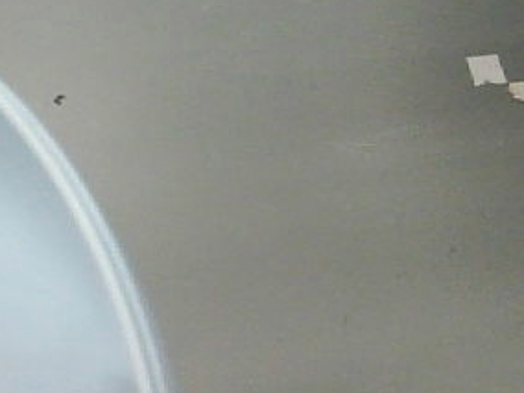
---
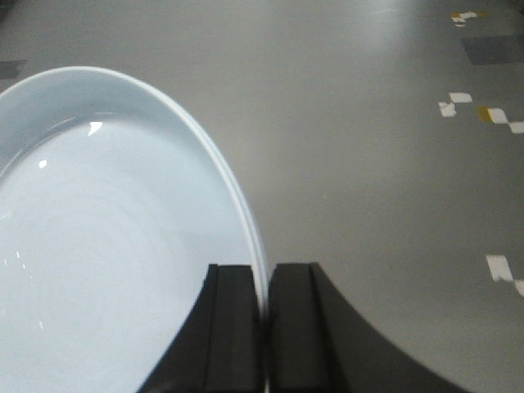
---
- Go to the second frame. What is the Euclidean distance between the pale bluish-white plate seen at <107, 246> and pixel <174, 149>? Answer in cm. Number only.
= 5.1
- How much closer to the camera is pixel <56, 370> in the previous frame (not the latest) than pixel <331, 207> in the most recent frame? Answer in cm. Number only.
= 117.9
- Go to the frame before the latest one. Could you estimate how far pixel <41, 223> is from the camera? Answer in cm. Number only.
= 13.8
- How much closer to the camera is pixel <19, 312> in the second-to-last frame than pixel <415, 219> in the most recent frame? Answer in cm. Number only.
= 113.4
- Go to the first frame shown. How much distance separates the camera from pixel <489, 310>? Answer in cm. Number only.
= 130.6
